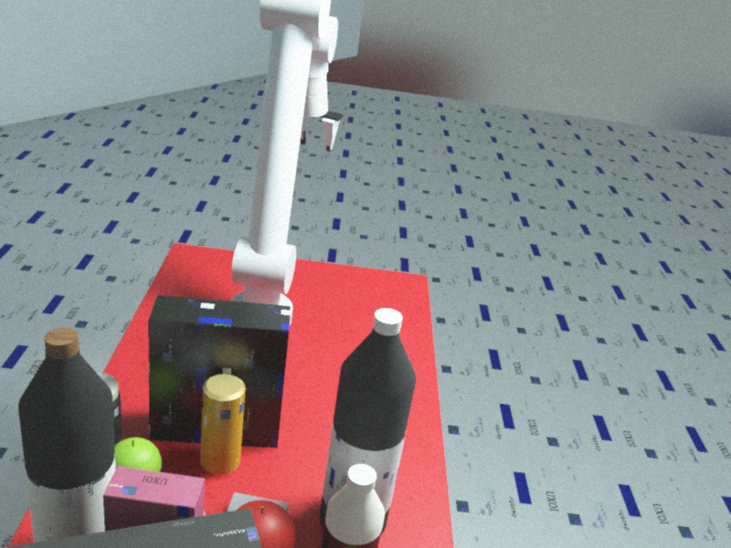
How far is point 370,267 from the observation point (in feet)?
9.53

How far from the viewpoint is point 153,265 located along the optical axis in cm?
270.1

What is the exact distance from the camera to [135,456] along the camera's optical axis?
0.94 metres

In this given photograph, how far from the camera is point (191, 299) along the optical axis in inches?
39.48

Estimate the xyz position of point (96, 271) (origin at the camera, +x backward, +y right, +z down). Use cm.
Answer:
(-261.2, -93.2, -0.8)

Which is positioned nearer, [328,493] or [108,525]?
[108,525]

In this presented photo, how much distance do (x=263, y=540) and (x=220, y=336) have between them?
0.856 ft

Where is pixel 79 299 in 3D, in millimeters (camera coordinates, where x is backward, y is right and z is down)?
(-2453, -932, 82)

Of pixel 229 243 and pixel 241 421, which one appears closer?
pixel 241 421

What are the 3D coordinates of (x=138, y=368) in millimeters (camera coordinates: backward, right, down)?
(-1180, -355, 148)

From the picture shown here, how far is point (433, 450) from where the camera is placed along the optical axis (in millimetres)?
1106

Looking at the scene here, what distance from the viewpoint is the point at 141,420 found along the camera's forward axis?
107.9cm

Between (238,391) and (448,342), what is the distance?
5.343ft

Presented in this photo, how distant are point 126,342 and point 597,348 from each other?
5.997 feet

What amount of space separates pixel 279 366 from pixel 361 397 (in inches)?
7.85

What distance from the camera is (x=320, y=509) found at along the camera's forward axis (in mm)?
970

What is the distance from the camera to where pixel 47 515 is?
77.3 cm

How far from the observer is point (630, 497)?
1.99m

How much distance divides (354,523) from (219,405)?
24.7 centimetres

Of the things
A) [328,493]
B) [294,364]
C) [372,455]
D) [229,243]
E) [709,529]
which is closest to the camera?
[372,455]

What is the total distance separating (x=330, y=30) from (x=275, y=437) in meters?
0.77

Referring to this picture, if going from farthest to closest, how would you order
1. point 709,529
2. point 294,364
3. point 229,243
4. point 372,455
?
point 229,243 > point 709,529 > point 294,364 > point 372,455
